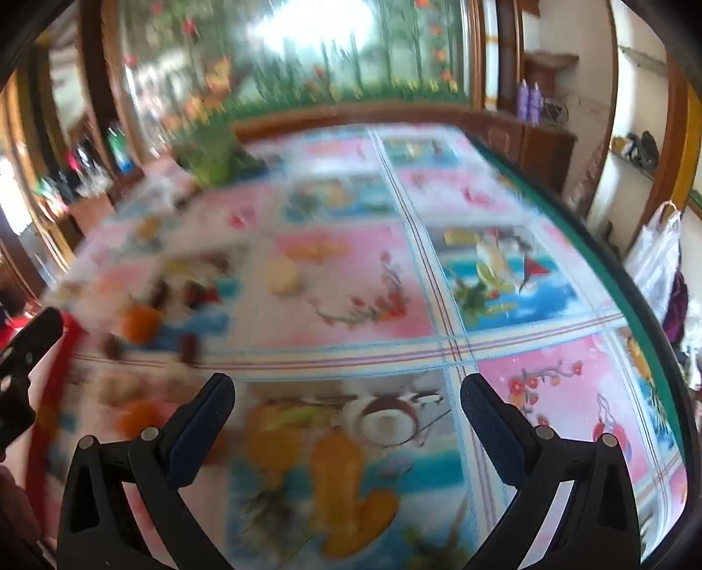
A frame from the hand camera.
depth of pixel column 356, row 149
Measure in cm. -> 40.3
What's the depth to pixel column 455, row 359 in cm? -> 14.2
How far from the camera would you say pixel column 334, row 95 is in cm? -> 94.2
